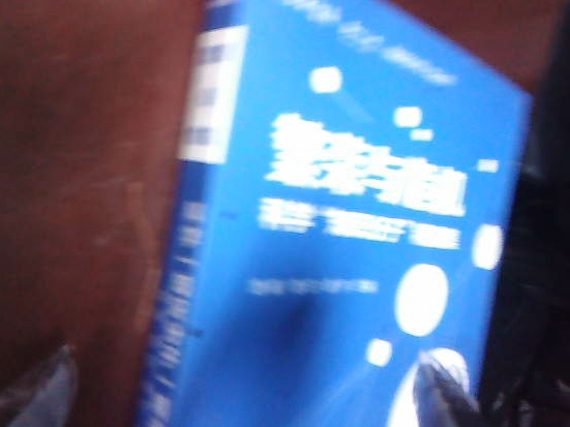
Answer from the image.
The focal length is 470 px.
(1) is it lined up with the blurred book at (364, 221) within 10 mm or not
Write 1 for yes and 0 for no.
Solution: 0
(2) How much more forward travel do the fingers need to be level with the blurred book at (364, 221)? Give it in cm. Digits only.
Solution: 6.6
